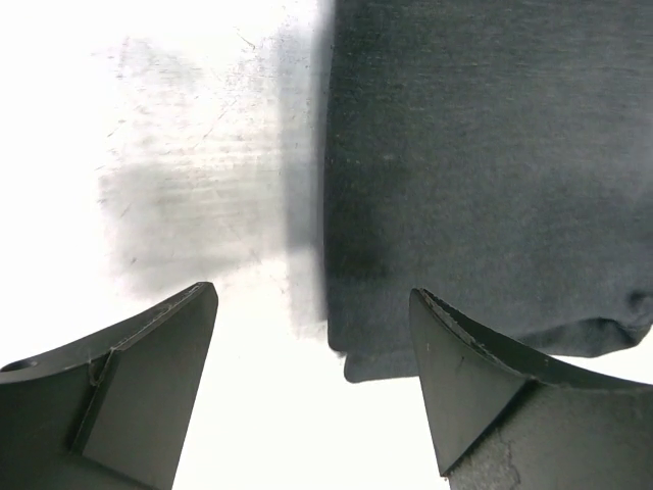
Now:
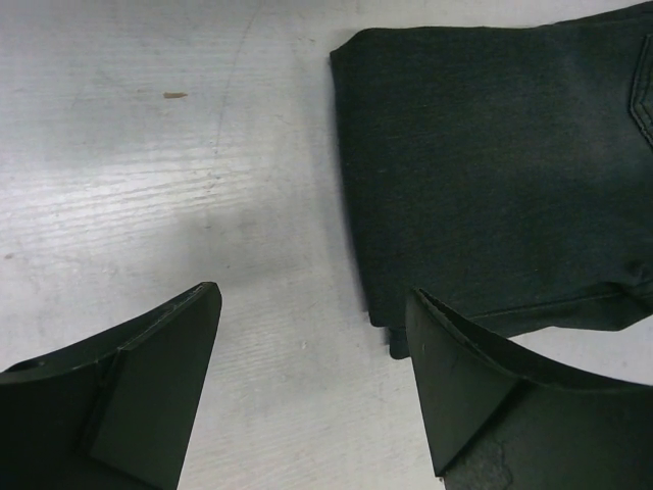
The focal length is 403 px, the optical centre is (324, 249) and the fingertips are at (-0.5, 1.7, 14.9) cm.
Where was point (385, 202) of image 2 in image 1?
[382, 203]
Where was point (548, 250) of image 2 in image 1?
[560, 277]
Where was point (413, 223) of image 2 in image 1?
[413, 232]
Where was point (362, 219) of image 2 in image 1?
[344, 221]
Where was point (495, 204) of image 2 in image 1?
[516, 213]
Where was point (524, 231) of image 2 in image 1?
[539, 249]
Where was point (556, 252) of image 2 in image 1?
[568, 281]
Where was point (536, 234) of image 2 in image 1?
[551, 255]
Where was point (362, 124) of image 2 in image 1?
[375, 77]
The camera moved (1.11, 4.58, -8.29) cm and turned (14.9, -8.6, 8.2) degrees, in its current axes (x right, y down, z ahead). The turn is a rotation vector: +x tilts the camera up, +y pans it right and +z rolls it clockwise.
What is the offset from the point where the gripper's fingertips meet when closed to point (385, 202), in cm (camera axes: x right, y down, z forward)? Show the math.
Same point in image 1: (382, 203)
Lens distortion: small
Without the rotation = (382, 203) rotated by (-14.9, 8.6, -8.2) degrees = (446, 296)
Disparity in y = 296 - 202 = 94 px
Pixels from centre = 296 - 249 = 47 px
Depth = (focal length * move down - pixels from centre * move ahead) / disparity = (403 * 4.58 - 47 * (-8.29)) / 94 = (1845.74 - (-389.63)) / 94 = 2235.37 / 94 = 23.8 cm
Right of the camera = (x - centre x) * depth / focal length = (385 - 324) * 23.8 / 403 = 3.6 cm
Down from the camera = (y - centre y) * depth / focal length = (202 - 249) * 23.8 / 403 = -2.8 cm
Offset = (right, down, depth) - fingertips = (3.6, -2.8, 23.8) - (-0.5, 1.7, 14.9) = (4.1, -4.5, 8.9) cm
Would the fingertips close on that exact spot? no
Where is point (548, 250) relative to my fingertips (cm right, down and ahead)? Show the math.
Same point in image 1: (560, 277)
Lens distortion: small
Without the rotation = (560, 277) rotated by (-14.9, 8.6, -8.2) degrees = (674, 351)
Disparity in x = 674 - 548 = 126 px
Pixels from centre = 674 - 324 = 350 px
Depth = (focal length * move right - pixels from centre * move ahead) / disparity = (403 * 1.11 - 350 * (-8.29)) / 126 = (447.33 - (-2901.5)) / 126 = 3348.83 / 126 = 26.6 cm
Right of the camera ~ 15.0 cm
Down from the camera ~ 0.1 cm
Offset = (right, down, depth) - fingertips = (15.0, 0.1, 26.6) - (-0.5, 1.7, 14.9) = (15.5, -1.6, 11.7) cm
Would the fingertips close on that exact spot? no
